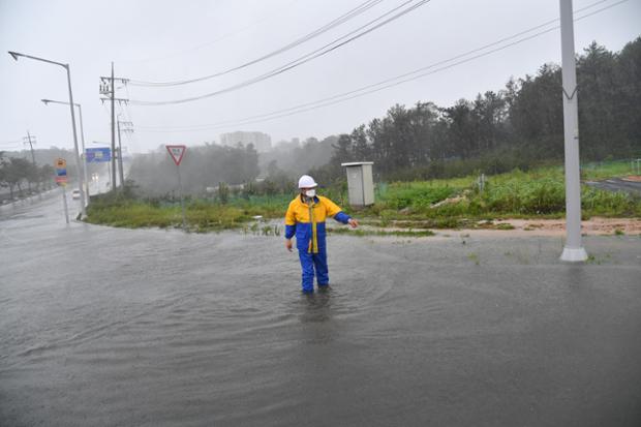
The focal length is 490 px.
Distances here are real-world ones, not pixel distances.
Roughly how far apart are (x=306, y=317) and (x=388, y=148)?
39.3 m

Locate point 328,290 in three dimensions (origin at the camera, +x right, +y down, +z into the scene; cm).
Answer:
(11, 113, 718)

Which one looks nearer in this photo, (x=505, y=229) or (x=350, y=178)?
(x=505, y=229)

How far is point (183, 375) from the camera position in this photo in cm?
438

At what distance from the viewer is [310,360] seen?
453cm

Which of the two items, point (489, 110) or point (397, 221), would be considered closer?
point (397, 221)

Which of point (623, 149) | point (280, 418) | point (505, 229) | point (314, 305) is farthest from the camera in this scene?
point (623, 149)

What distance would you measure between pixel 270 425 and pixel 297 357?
126cm

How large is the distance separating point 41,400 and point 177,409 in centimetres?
132

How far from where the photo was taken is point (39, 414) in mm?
3855

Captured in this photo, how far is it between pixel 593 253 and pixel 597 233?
212 centimetres

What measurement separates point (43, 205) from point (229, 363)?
2248 inches

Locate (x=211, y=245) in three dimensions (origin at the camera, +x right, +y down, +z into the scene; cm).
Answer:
(-292, 86, 1300)

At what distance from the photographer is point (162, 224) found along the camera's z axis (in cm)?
1962

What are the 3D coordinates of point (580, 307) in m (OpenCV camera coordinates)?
(2.94, 1.06, 5.48)

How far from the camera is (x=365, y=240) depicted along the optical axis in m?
11.7

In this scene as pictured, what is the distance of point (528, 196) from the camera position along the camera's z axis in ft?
45.4

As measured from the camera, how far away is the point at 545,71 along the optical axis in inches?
1631

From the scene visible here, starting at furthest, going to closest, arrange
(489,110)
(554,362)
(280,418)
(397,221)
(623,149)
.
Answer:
(489,110), (623,149), (397,221), (554,362), (280,418)

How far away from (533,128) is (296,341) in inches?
1515

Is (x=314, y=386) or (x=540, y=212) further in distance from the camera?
(x=540, y=212)

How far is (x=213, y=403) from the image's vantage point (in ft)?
12.4

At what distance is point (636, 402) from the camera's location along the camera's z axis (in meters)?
3.35
